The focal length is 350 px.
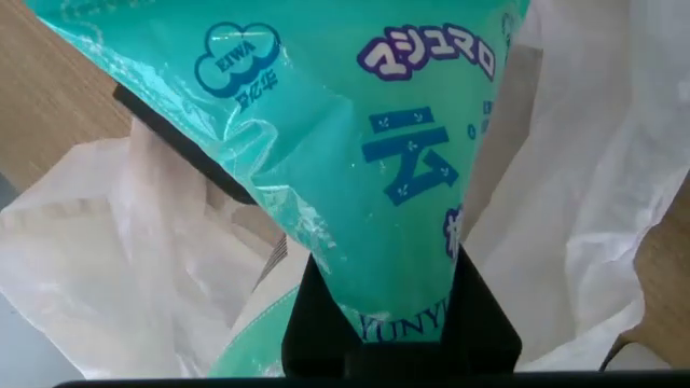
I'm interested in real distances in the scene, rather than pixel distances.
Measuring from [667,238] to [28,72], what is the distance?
42.8 centimetres

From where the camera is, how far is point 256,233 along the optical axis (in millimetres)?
221

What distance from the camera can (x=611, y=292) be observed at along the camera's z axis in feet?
0.610

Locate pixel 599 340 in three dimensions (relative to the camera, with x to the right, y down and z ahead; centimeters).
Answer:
(13.2, 7.7, 18.3)

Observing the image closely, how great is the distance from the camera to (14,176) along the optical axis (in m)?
0.259

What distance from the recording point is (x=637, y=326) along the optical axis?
0.186 metres

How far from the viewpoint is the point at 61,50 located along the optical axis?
0.253 m

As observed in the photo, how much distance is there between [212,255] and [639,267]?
0.237 metres

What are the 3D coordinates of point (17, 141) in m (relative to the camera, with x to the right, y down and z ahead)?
(-0.248, -0.039, 0.258)

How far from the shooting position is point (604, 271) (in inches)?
7.38

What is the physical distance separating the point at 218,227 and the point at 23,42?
216mm

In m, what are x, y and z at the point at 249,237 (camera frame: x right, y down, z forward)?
(-0.062, 0.028, 0.221)

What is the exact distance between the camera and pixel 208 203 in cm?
21.7

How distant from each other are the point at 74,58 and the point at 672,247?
394 mm

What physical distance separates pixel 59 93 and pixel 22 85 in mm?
35

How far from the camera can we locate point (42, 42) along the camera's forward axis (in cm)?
25.6

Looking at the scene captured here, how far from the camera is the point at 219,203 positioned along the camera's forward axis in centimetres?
21.9

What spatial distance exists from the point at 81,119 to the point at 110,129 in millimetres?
26
